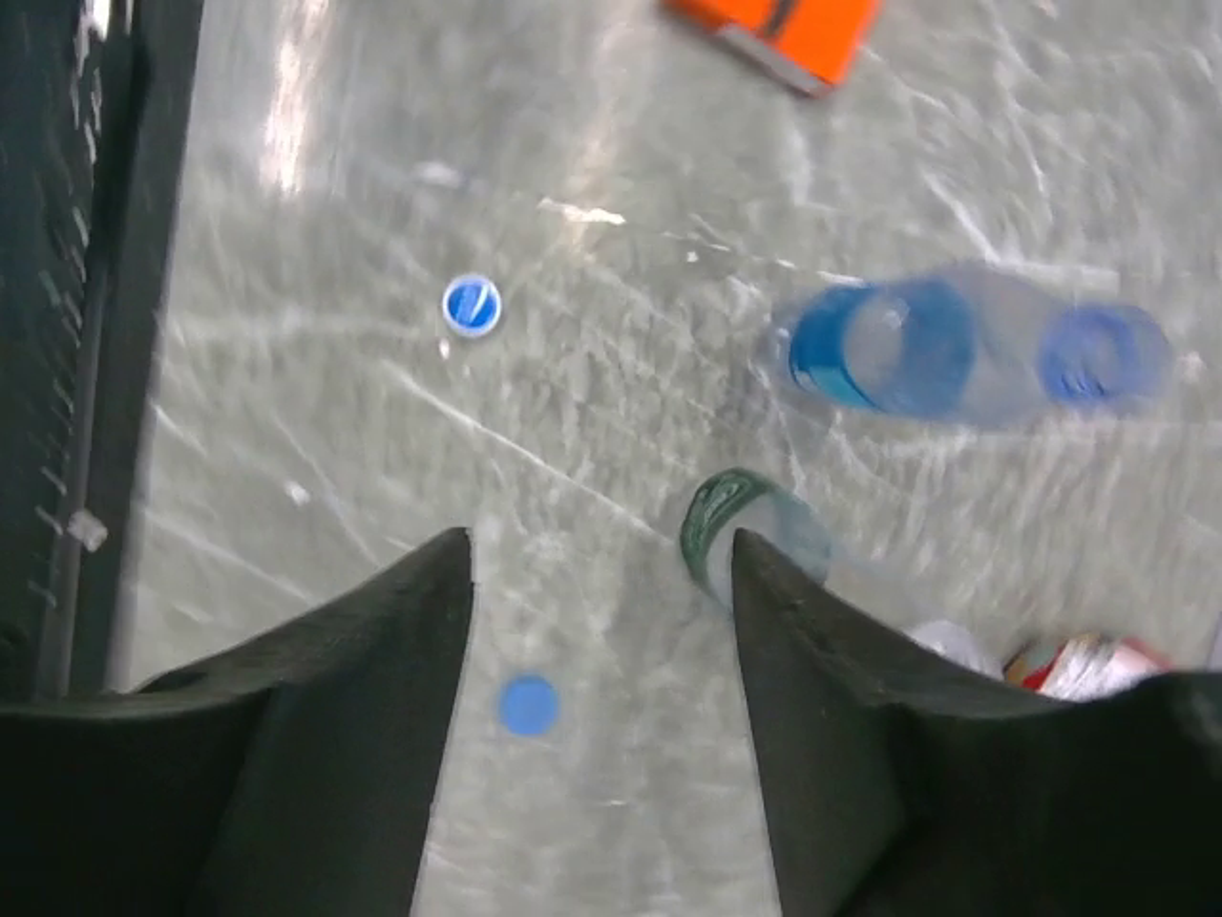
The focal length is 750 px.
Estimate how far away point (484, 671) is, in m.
0.426
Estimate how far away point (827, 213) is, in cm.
42.4
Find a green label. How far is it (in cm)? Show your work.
Pixel: (728, 491)
Edges: (686, 562), (748, 473)
Size in pixels = sqrt((748 - 686)^2 + (562 - 473)^2) = 108 px
Physical size ≈ 6.2 cm
Depth = focal length * physical size / size in pixels = 750 * 6.2 / 108 = 43.1 cm
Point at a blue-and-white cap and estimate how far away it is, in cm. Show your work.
Pixel: (472, 297)
Edges: (471, 274), (471, 337)
Size in pixels = 337 - 274 = 63 px
Physical size ≈ 3.2 cm
Depth = focal length * physical size / size in pixels = 750 * 3.2 / 63 = 38.1 cm
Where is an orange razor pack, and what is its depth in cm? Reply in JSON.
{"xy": [804, 39], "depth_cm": 38.1}
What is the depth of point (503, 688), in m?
0.430
